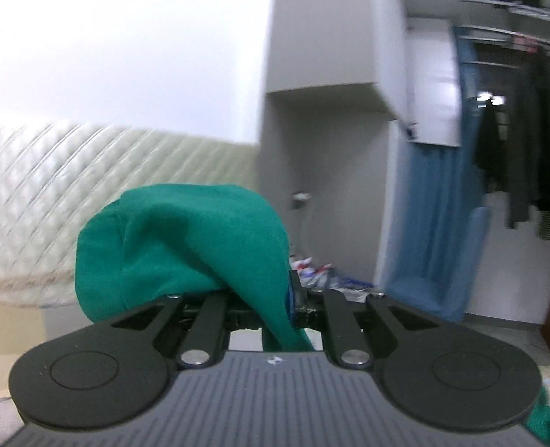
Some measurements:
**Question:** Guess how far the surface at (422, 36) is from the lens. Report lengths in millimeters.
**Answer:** 1432

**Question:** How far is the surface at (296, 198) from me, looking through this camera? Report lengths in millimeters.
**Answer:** 1292

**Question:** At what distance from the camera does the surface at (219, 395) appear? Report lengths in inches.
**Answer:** 1.9

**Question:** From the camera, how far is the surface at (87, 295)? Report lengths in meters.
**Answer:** 0.103

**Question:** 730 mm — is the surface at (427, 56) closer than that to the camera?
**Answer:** No

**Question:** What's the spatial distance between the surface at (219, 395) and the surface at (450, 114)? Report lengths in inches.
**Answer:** 79.5

